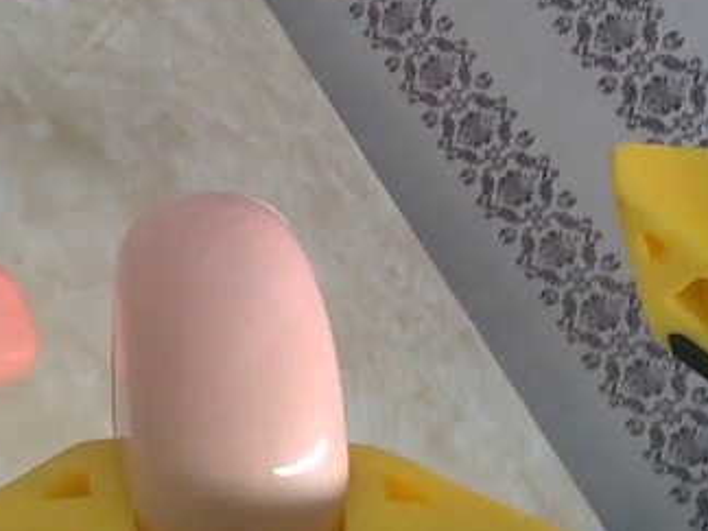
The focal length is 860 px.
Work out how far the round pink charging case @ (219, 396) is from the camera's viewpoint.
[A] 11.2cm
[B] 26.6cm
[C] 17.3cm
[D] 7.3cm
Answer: [D]
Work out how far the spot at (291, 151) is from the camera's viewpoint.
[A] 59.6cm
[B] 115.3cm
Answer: [A]
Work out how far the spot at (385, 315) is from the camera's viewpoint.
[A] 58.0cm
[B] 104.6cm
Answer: [A]
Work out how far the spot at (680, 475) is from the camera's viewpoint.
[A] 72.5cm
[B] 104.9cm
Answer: [A]
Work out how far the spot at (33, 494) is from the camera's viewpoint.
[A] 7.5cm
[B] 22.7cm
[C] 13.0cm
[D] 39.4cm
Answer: [A]
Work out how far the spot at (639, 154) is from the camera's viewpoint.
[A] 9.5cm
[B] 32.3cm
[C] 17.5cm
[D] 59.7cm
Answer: [C]
